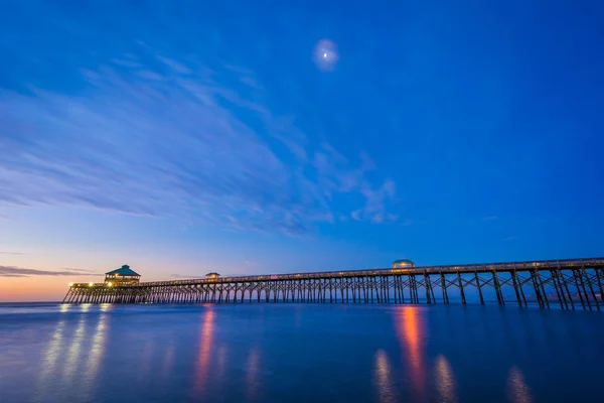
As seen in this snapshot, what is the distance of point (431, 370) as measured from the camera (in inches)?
381

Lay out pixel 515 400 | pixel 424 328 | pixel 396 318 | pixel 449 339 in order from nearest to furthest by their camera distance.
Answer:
pixel 515 400
pixel 449 339
pixel 424 328
pixel 396 318

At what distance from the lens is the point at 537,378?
344 inches

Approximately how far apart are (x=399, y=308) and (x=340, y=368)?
37.8 meters

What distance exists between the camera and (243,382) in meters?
8.64

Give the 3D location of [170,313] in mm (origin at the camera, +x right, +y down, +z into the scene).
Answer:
(-19323, 16509, 41812)

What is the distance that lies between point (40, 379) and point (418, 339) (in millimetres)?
16574

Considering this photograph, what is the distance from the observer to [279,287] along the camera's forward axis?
65.9 meters

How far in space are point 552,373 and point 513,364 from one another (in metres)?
1.29

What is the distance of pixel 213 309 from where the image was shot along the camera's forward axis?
49469 mm

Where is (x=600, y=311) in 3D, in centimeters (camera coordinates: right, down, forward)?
(3691, 1363, 3516)

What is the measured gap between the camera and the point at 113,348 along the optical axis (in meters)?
14.7

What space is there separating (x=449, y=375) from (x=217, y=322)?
73.1 feet

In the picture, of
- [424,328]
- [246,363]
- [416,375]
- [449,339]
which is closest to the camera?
[416,375]

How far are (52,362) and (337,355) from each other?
11.9m

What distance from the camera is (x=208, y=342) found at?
1596 cm

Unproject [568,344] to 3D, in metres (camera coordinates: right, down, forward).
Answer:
(13.39, 7.16, 14.30)

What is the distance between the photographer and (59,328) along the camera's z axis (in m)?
24.1

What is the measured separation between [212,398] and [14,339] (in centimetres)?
2069

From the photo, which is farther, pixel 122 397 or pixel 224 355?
pixel 224 355

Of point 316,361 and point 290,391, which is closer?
point 290,391

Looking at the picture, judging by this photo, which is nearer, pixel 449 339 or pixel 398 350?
pixel 398 350

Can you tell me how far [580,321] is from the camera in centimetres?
2367
